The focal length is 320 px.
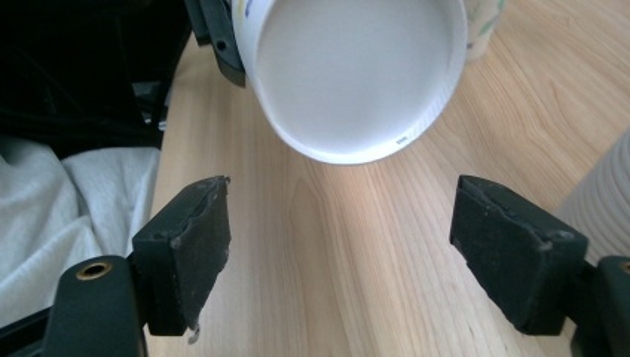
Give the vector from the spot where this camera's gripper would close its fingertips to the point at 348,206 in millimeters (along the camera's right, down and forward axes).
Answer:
(16, 14, 123)

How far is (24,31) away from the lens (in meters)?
0.26

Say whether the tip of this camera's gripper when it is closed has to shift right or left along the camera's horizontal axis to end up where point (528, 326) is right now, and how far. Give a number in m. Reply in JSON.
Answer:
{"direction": "right", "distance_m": 0.038}

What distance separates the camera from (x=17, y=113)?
0.27 m

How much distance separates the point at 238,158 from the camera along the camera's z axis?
0.28 meters

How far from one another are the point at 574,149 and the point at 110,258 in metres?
0.28

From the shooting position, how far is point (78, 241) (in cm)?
23.4

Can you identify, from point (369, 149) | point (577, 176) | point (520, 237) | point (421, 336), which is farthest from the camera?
point (577, 176)

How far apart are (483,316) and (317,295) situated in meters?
0.10

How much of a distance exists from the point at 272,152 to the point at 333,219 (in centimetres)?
8.5

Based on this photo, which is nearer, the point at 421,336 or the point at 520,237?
the point at 520,237

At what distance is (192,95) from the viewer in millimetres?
342

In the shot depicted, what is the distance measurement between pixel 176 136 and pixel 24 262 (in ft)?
0.49

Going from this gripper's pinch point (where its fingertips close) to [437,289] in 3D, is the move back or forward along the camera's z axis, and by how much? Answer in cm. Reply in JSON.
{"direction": "forward", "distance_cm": 8.0}

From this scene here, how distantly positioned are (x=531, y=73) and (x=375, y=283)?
9.13 inches

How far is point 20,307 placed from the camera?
19.6cm

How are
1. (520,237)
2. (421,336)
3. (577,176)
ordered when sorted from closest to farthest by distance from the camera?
(520,237) → (421,336) → (577,176)

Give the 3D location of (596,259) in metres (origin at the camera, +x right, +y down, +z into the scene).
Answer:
(0.125, 0.036, 0.142)

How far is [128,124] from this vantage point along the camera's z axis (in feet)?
1.10

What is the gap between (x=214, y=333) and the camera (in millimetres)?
199

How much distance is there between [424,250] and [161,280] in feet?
0.58

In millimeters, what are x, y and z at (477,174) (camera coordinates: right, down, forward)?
(118, -2, 232)

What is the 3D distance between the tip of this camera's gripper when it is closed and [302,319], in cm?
11.6

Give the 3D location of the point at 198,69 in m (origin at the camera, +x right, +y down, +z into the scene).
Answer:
(-0.132, -0.124, 0.368)

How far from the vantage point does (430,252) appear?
0.21 metres

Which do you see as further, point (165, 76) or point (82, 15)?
point (165, 76)
